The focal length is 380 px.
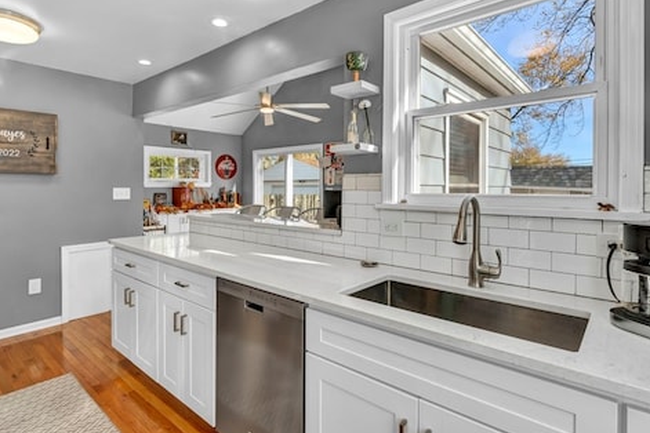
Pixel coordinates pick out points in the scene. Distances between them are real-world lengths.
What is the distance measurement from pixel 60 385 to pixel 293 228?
187 cm

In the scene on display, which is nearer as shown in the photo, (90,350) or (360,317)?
(360,317)

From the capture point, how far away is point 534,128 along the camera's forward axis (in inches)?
64.1

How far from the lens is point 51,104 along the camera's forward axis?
3454mm

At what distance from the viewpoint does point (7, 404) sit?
7.69 feet

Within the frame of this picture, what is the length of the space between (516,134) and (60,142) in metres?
3.83

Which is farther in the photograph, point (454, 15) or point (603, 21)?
point (454, 15)

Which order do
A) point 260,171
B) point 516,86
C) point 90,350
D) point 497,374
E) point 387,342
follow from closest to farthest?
point 497,374, point 387,342, point 516,86, point 90,350, point 260,171

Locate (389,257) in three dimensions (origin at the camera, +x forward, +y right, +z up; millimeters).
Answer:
(1980, 333, -205)

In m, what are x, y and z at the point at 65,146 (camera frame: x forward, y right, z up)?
(3.56, -2.47, 0.67)

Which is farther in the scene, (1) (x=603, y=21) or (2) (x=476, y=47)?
(2) (x=476, y=47)

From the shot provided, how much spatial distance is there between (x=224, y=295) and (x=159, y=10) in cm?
186

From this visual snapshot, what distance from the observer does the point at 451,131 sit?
191 centimetres

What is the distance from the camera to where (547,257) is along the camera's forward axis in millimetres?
1513

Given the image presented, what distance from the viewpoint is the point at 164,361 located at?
7.40 feet

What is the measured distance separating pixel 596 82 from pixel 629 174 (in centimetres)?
38

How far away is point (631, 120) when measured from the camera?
52.2 inches

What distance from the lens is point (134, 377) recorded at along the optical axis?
266cm

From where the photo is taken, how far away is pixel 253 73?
265cm

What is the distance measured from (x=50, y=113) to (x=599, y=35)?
13.5 ft

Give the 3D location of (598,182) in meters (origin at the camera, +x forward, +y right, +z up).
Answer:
(1.45, 1.03, 0.13)

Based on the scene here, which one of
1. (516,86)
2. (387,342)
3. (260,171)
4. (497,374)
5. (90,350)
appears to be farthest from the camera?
(260,171)

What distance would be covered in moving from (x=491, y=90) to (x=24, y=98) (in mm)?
3815
